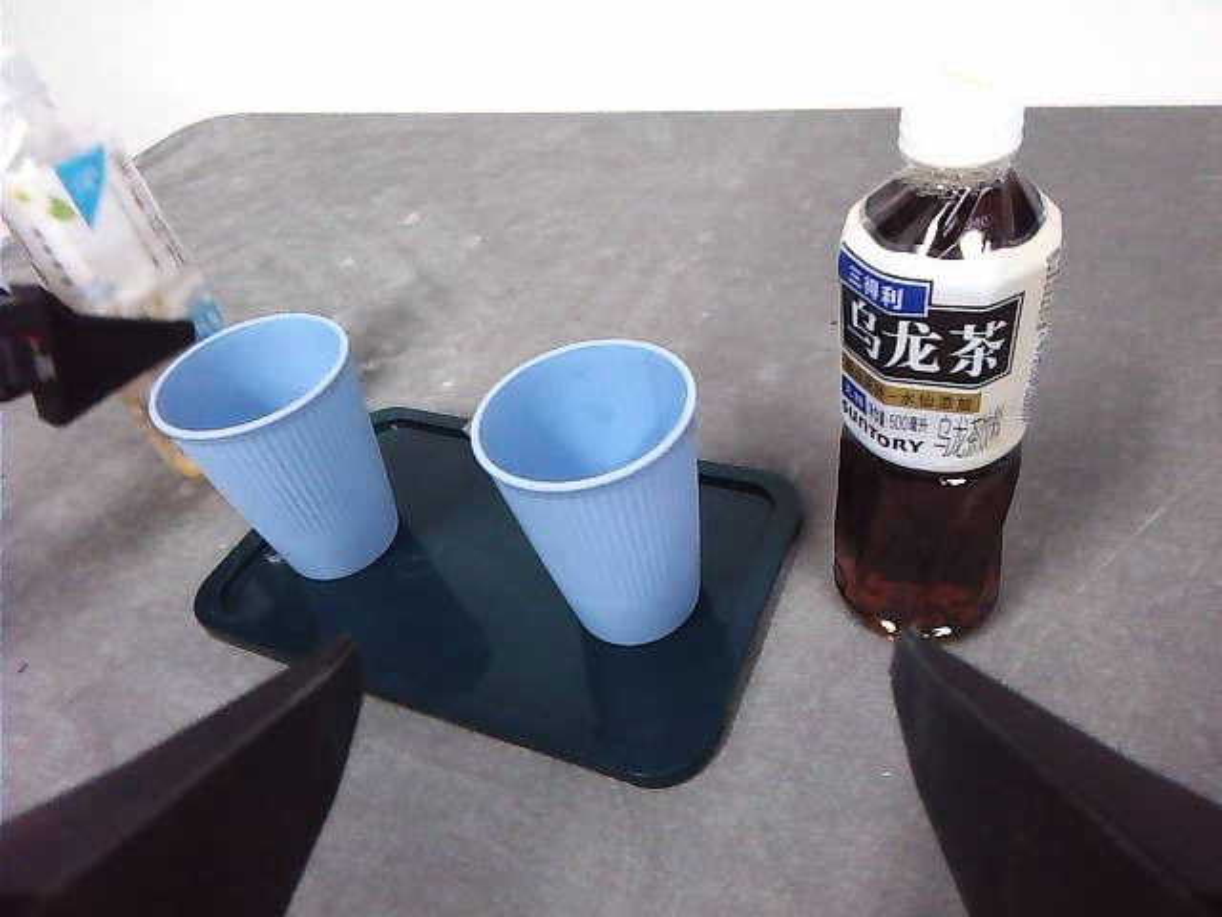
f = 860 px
[request] Determine the 3D coordinates of the bottle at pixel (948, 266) in the camera frame, defined as x right, y down, z forward, and express them in cm.
[reply] (8.2, -4.8, 22.0)
